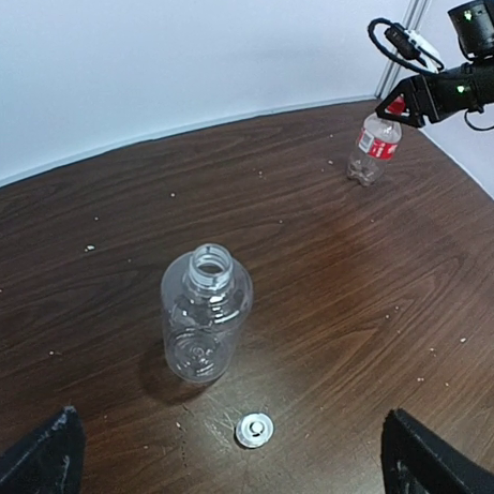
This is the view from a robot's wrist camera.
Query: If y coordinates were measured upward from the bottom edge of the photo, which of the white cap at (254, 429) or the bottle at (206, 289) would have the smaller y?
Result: The white cap
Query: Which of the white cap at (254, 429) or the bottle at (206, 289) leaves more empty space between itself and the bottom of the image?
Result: The bottle
